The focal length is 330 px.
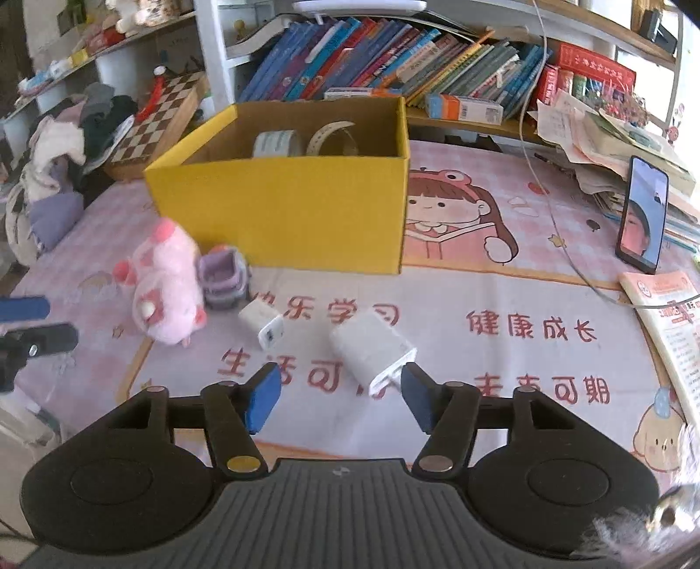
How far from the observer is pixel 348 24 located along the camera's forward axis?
0.464 metres

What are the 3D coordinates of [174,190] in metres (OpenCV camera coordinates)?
(-0.150, -0.092, 0.259)

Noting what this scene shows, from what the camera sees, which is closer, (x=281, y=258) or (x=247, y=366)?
(x=247, y=366)

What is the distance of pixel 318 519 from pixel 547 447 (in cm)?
4.8

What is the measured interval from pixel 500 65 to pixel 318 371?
2.051 ft

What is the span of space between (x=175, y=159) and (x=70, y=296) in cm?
22.4

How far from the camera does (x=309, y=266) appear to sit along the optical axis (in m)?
0.308

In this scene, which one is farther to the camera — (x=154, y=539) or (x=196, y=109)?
(x=196, y=109)

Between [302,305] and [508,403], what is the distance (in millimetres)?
216

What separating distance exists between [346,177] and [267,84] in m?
0.523

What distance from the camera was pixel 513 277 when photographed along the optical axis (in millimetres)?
293

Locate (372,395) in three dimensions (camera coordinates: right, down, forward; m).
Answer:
(0.023, 0.074, 0.222)

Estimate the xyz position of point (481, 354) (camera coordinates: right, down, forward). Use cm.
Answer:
(11.1, 5.0, 23.8)

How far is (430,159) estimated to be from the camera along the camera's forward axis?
0.479 m

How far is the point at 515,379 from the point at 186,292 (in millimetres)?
263

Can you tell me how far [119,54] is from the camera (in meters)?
0.561

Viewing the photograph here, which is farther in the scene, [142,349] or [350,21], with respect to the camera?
[350,21]

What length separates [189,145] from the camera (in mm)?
308

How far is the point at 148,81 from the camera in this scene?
71.4cm

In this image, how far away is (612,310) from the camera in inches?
9.95

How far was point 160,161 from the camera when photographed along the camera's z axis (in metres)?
0.266

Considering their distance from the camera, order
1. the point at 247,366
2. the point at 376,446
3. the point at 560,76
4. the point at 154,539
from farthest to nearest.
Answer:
the point at 560,76
the point at 247,366
the point at 376,446
the point at 154,539

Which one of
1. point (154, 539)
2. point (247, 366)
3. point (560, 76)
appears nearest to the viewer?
point (154, 539)
